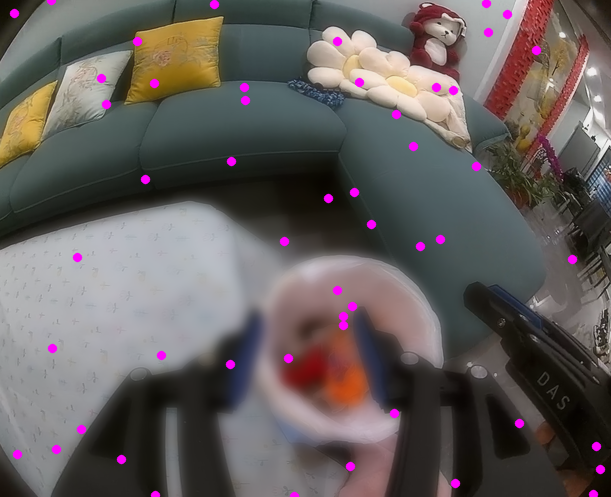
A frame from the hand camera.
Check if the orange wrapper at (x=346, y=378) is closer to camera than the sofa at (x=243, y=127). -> Yes.
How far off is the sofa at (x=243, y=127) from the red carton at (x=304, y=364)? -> About 66.6 centimeters, straight-line.
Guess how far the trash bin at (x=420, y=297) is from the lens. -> Roughly 32.8 centimeters from the viewpoint.
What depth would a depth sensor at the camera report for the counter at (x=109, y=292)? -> About 26.4 centimeters from the camera.
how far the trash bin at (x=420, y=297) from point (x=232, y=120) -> Looks like 70.5 centimeters.
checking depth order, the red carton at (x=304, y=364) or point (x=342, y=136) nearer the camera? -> The red carton at (x=304, y=364) sits closer.
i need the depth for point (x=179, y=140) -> About 60.5 centimeters.
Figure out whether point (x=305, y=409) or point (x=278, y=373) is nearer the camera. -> Pretty sure it's point (x=305, y=409).
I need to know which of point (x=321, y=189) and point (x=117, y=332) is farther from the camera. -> The more distant is point (x=321, y=189).
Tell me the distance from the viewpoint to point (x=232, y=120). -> 66.1 centimeters from the camera.
